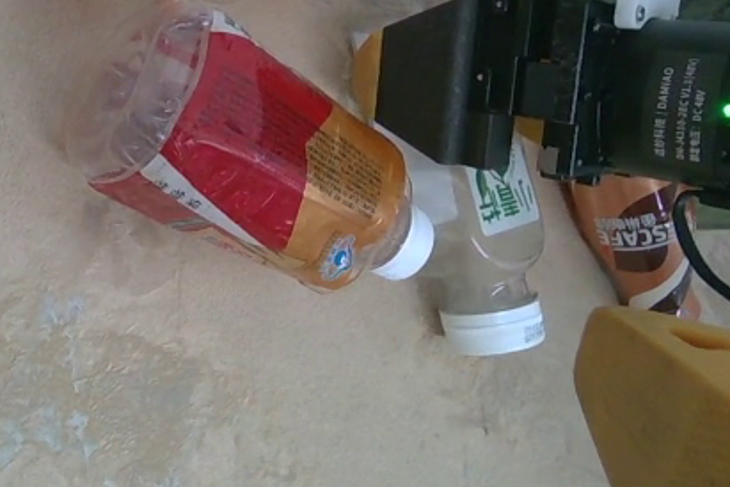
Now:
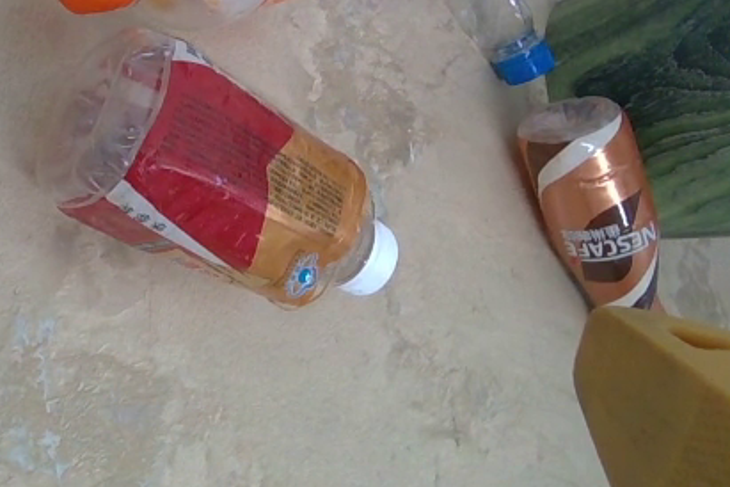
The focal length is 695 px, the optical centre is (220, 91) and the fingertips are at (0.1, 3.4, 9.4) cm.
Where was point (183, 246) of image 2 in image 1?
[218, 224]
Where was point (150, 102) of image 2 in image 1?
[186, 74]
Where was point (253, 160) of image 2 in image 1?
[292, 137]
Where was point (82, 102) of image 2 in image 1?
[114, 74]
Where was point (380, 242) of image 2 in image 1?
[416, 226]
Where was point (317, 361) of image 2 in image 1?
[347, 346]
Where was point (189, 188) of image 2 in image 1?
[227, 164]
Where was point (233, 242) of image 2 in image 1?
[269, 222]
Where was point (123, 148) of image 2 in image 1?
[160, 121]
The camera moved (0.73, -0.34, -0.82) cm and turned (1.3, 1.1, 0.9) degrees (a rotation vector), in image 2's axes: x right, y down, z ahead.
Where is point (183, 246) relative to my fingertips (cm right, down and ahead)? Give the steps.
Match in image 1: (218, 224)
Lens distortion: small
With the camera's turn undone = (218, 224) rotated by (-1.3, -1.1, -0.9) degrees = (207, 241)
Shift in x = 207 − 183 = 24 px
Pixels from centre = 207 − 220 = -13 px
Depth = (focal length × move right − pixels from centre × move ahead) / shift = (695 × 0.73 − (-13) × (-0.82)) / 24 = (507.35 − 10.66) / 24 = 496.69 / 24 = 20.7 cm
Right of the camera = (x − centre x) × depth / focal length = (183 − 220) × 20.7 / 695 = -1.1 cm
Down from the camera = (y − centre y) × depth / focal length = (246 − 91) × 20.7 / 695 = 4.6 cm
From the fingertips = (right, down, depth) − fingertips = (-1.1, 4.6, 20.7) − (0.1, 3.4, 9.4) = (-1.2, 1.2, 11.3) cm
Would the fingertips close on that exact spot? no
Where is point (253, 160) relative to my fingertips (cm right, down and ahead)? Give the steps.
Match in image 1: (292, 137)
Lens distortion: small
With the camera's turn undone = (292, 137) rotated by (-1.3, -1.1, -0.9) degrees = (279, 152)
Shift in x = 279 − 253 = 26 px
Pixels from centre = 279 − 220 = 59 px
Depth = (focal length × move right − pixels from centre × move ahead) / shift = (695 × 0.73 − 59 × (-0.82)) / 26 = (507.35 − (-48.38)) / 26 = 555.73 / 26 = 21.4 cm
Right of the camera = (x − centre x) × depth / focal length = (253 − 220) × 21.4 / 695 = 1.0 cm
Down from the camera = (y − centre y) × depth / focal length = (160 − 91) × 21.4 / 695 = 2.1 cm
From the fingertips = (right, down, depth) − fingertips = (1.0, 2.1, 21.4) − (0.1, 3.4, 9.4) = (0.9, -1.3, 12.0) cm
Would the fingertips close on that exact spot? no
